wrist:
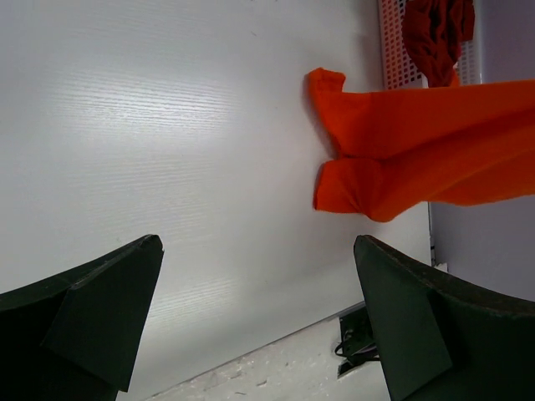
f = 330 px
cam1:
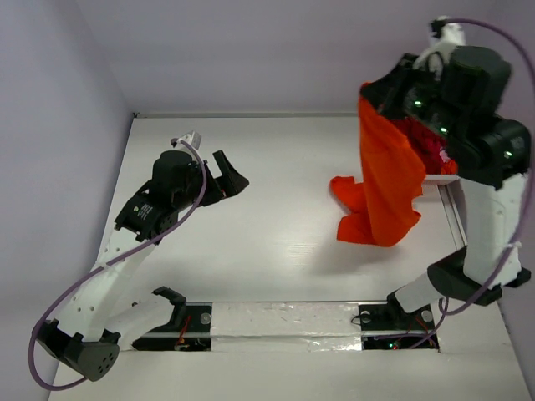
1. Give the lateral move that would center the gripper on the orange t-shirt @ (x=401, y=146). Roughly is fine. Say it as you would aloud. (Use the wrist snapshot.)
Right twenty centimetres.
